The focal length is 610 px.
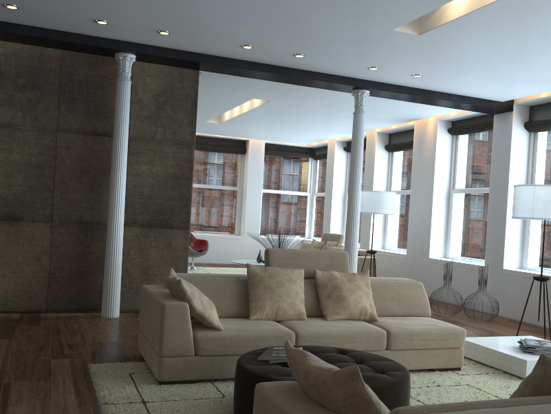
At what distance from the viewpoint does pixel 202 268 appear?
12.9 meters

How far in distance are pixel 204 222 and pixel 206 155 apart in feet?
5.25

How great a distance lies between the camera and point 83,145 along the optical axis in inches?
272

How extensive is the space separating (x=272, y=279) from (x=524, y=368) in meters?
2.17

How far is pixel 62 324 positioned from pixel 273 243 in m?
9.00

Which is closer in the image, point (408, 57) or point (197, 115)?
point (408, 57)

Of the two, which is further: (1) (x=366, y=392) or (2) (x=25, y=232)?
(2) (x=25, y=232)

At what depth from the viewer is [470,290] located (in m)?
9.10

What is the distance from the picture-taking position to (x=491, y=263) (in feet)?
28.5

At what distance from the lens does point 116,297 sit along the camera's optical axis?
22.2 ft

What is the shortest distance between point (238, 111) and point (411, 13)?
627cm

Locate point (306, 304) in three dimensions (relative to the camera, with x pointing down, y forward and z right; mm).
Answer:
(821, 5135, 262)

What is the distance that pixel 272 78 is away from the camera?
748 centimetres

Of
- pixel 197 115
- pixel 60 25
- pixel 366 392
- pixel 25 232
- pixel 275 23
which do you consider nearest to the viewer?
pixel 366 392

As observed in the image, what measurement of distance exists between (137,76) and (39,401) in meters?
4.29

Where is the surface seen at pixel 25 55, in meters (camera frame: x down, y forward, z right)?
(-1.63, 6.71, -2.69)

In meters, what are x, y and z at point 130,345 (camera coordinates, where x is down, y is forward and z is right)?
(1.23, 5.44, -1.29)

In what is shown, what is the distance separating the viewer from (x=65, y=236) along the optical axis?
22.5 feet

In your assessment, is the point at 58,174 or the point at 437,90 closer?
the point at 58,174

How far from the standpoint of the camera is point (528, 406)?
5.96ft

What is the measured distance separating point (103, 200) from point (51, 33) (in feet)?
6.03

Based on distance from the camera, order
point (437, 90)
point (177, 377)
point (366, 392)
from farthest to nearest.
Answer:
point (437, 90), point (177, 377), point (366, 392)

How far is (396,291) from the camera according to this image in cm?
551
